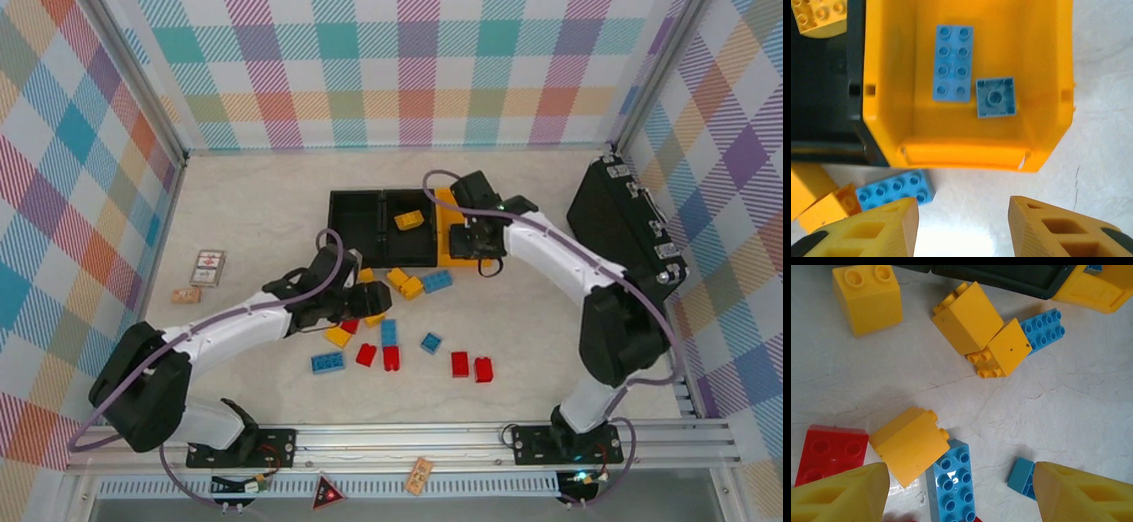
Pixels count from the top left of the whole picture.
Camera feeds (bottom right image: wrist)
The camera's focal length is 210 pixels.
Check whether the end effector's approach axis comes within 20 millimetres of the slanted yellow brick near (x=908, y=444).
nope

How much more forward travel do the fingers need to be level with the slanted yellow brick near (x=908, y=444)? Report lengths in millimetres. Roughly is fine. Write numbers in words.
thirty-four millimetres

